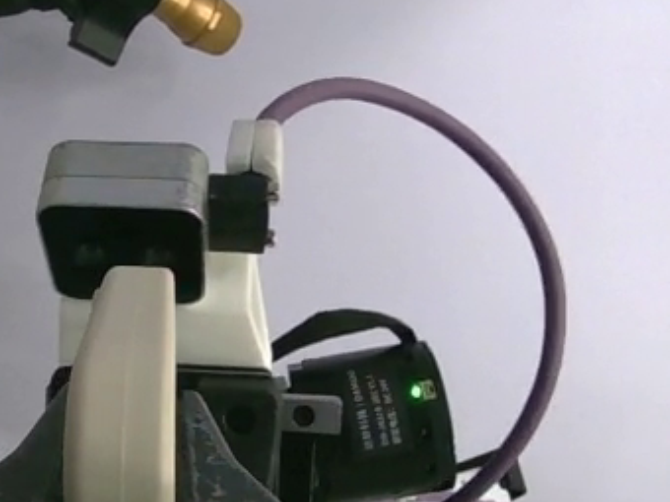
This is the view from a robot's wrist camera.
- Of the surface at (533, 144) and the surface at (436, 426), which one is farther from the camera?
- The surface at (533, 144).
- Tell me how far into the scene the surface at (373, 219) sits, measured from the camera.
- 84.2 centimeters.
- Guess how far the surface at (239, 223) is from the lens.
- 22.1 centimeters.
